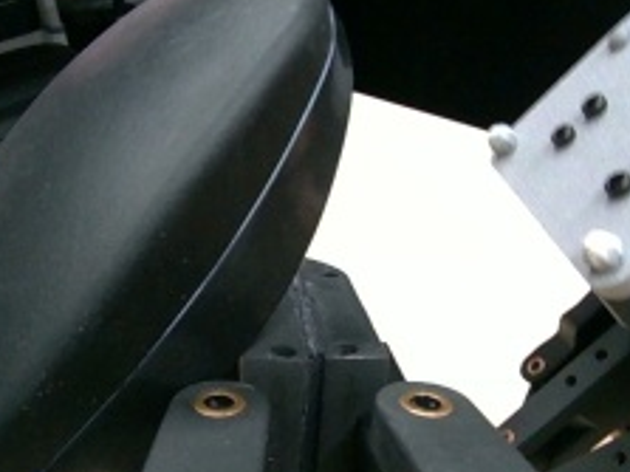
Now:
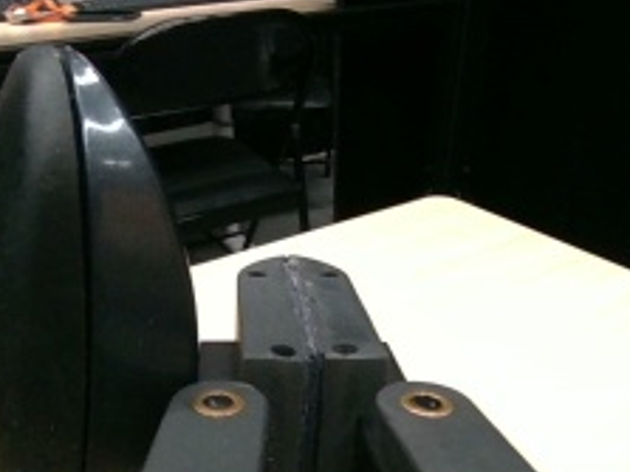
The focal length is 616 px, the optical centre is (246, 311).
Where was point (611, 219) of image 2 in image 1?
[460, 81]
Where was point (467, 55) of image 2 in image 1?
out of view
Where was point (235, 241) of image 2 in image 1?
hidden
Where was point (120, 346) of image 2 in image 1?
moved
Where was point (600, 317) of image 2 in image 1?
[413, 175]
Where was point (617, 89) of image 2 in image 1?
out of view
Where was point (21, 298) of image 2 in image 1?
moved
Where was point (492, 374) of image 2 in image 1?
hidden
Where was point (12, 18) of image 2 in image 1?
out of view
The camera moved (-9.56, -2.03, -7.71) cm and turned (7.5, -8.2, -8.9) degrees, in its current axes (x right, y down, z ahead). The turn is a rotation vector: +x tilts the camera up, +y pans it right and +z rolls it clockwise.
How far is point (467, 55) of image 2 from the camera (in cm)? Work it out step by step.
In image 1: out of view, so can't triangulate
Depth ≈ 131.2 cm
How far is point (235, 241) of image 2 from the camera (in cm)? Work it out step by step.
In image 1: hidden, so can't triangulate
Depth ≈ 194.9 cm
